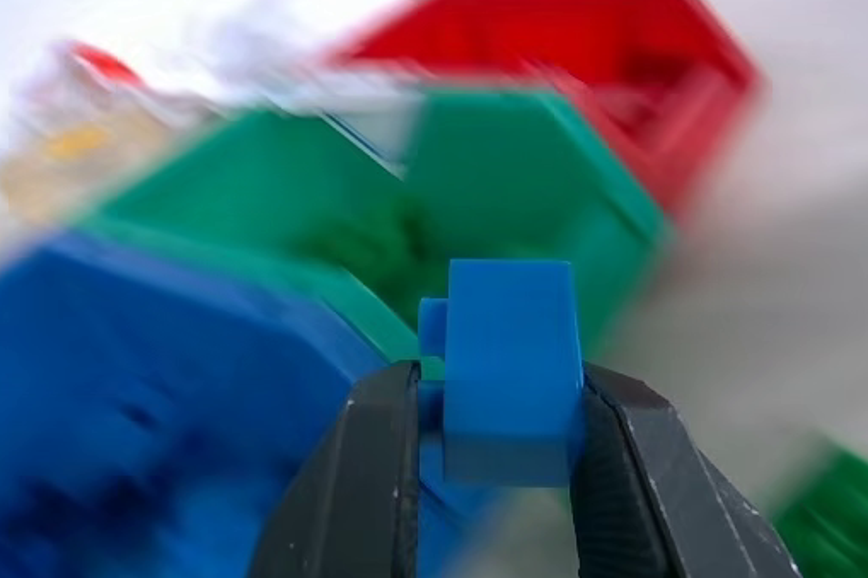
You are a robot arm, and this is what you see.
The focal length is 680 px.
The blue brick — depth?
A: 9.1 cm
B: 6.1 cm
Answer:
A
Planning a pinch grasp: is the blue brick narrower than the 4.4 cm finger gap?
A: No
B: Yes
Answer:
B
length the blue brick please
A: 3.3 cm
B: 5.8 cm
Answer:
A
